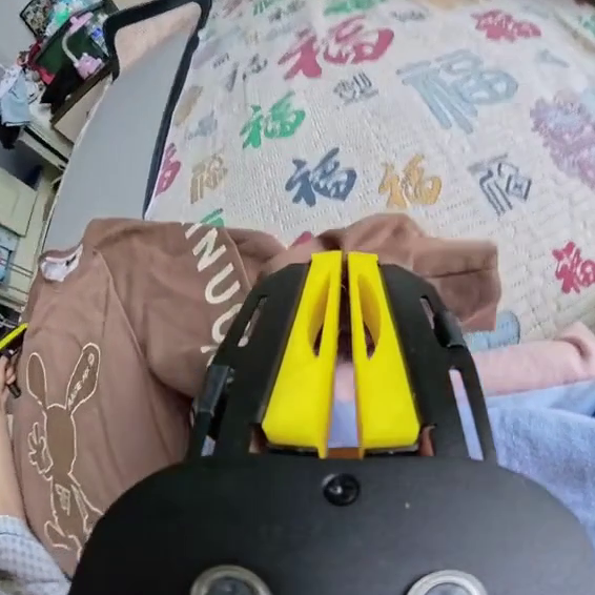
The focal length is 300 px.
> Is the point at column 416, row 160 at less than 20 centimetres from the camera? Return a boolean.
false
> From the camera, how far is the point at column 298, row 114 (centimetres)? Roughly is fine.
around 36 centimetres
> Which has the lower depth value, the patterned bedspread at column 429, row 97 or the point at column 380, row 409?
the point at column 380, row 409
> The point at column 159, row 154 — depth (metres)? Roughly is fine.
around 0.48 metres
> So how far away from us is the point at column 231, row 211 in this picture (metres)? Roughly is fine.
around 0.36 metres
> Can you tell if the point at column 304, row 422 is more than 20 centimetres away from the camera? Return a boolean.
false
